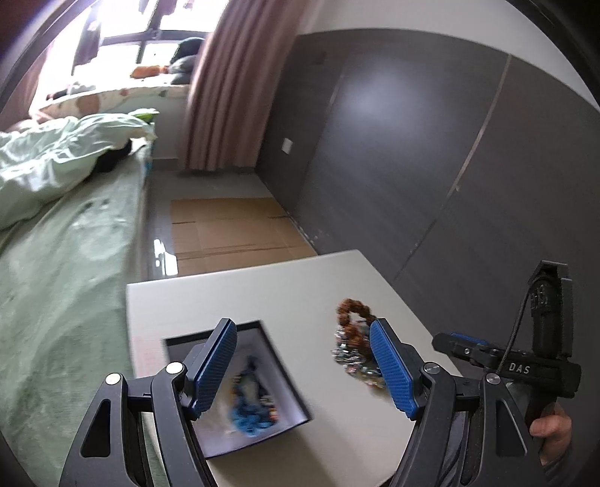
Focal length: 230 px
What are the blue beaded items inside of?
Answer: They are inside an open box with a dark rim.
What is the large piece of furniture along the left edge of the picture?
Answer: It is a bed with a green cover.
Can you estimate how far the dark panelled wall @ [413, 150] is from the white table @ [263, 292]? Report lengths in centimeters. Reply in plain English.
Answer: The distance from the white table @ [263, 292] to the dark panelled wall @ [413, 150] is 69.8 centimetres.
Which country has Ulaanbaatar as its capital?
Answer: Mongolia
Tell me if the white table @ [263, 292] is beyond 10 centimetres from the camera. Write 1 for yes and 0 for no.
Answer: 1
Estimate the distance from the camera to the dark panelled wall @ [413, 150]. Report lengths in centimeters. Reply in plain English.
Answer: The range from the camera to the dark panelled wall @ [413, 150] is 66.6 centimetres.
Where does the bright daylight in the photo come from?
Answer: The window at the top left
